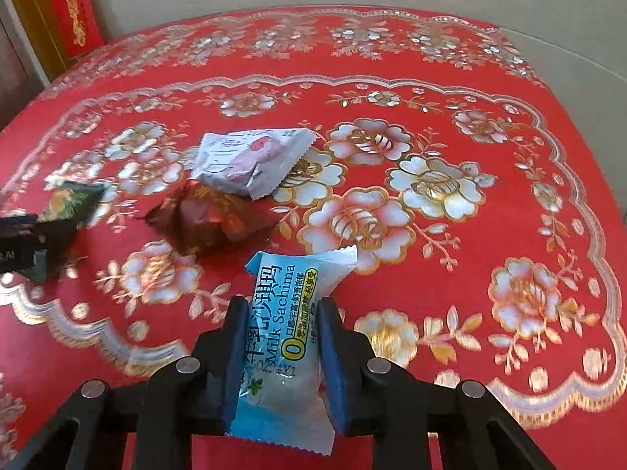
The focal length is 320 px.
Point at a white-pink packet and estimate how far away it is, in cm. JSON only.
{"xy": [251, 156], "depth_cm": 18.2}
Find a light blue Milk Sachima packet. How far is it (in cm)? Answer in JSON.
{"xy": [285, 348], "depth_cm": 10.3}
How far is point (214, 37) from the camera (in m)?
0.401
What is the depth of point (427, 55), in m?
0.290
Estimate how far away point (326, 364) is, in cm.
8.8
